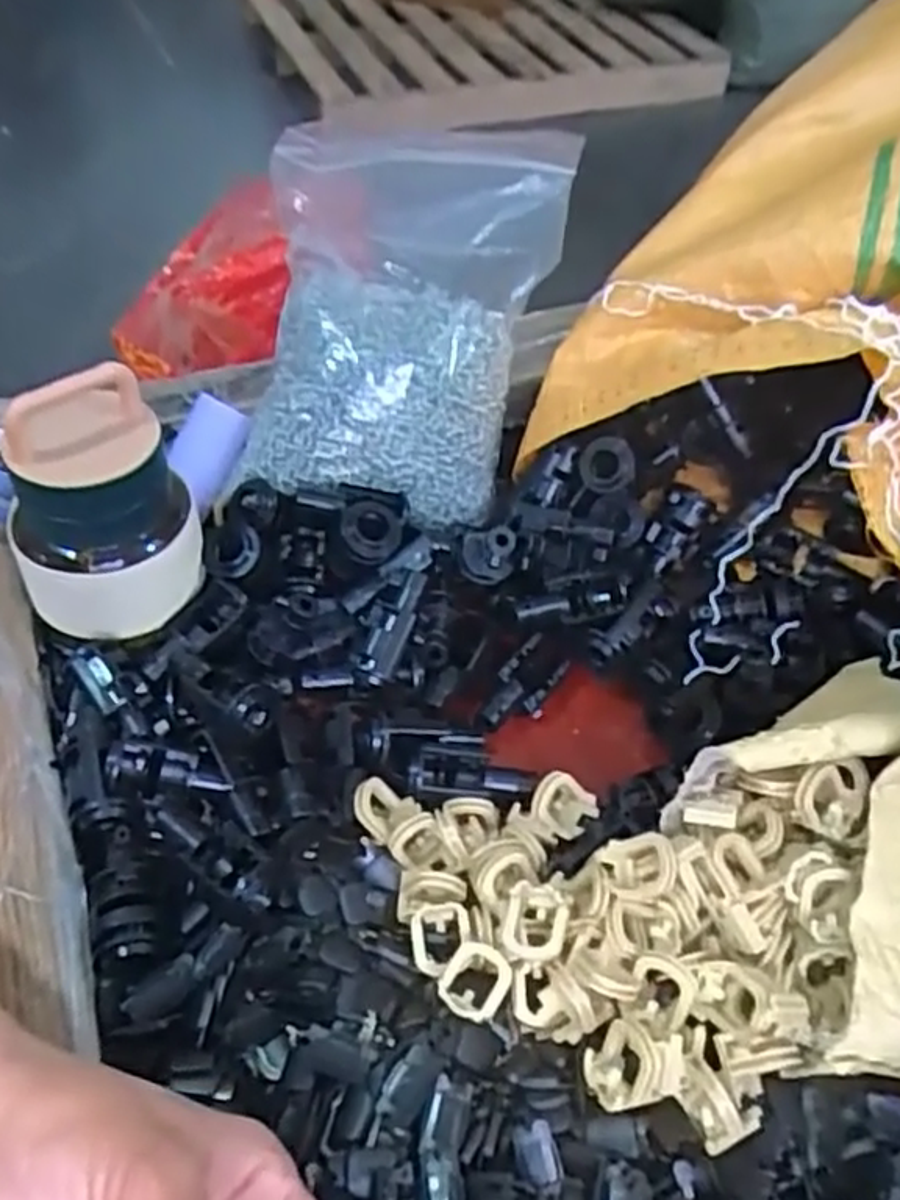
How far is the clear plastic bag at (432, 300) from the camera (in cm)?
47.8
